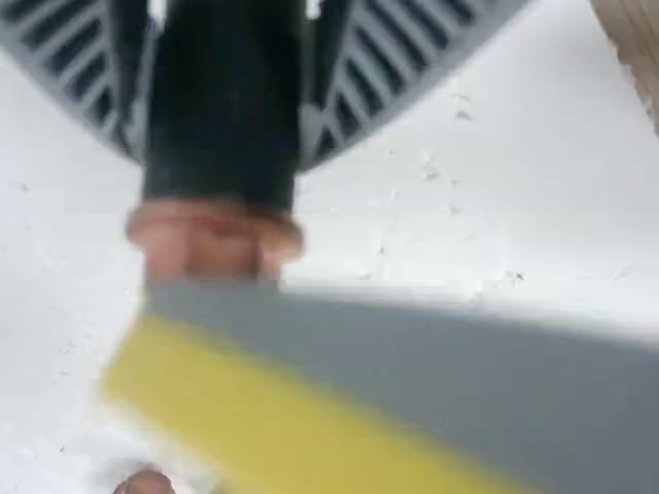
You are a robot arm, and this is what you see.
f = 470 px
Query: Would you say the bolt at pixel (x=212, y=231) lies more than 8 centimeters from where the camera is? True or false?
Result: True
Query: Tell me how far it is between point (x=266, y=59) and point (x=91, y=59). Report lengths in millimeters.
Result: About 38 millimeters
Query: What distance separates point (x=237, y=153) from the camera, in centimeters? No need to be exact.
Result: About 11 centimeters
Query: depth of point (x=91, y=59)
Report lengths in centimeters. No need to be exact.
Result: About 10 centimeters
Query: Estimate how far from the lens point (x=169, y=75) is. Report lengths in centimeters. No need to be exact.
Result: About 11 centimeters
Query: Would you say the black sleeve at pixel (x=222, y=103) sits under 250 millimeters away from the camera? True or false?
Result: True
